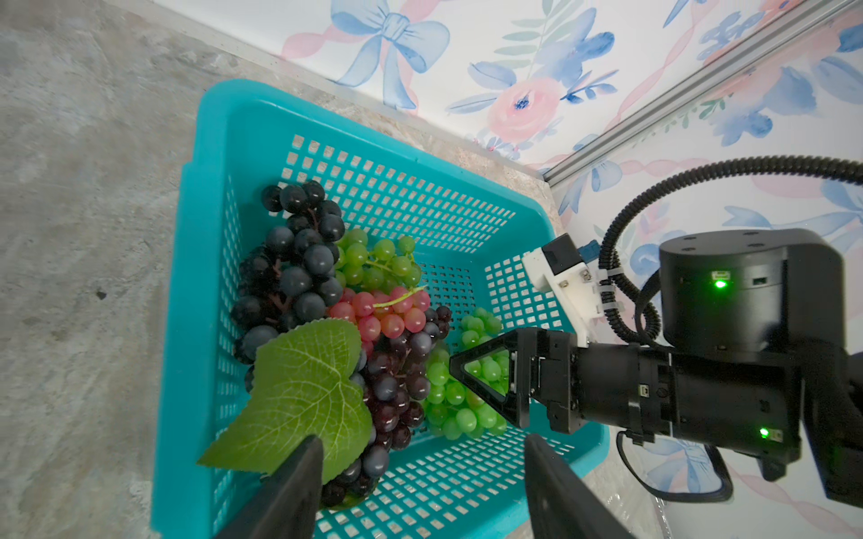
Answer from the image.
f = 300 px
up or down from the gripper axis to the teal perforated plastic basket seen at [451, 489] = down
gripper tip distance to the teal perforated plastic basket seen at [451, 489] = 14.9 cm
